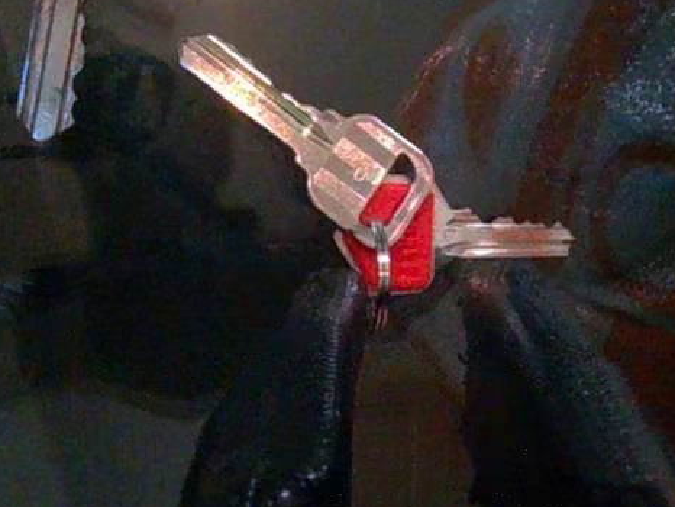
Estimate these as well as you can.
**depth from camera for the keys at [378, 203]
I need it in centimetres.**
The keys at [378, 203] sits about 10.7 centimetres away.

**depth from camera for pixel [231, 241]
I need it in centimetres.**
Pixel [231, 241] sits about 10.8 centimetres away.

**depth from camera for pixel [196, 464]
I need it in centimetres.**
Pixel [196, 464] sits about 6.3 centimetres away.

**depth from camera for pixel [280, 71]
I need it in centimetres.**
Pixel [280, 71] sits about 10.6 centimetres away.

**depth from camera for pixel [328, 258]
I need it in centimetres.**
Pixel [328, 258] sits about 11.1 centimetres away.

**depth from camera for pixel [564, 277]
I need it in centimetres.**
Pixel [564, 277] sits about 13.3 centimetres away.

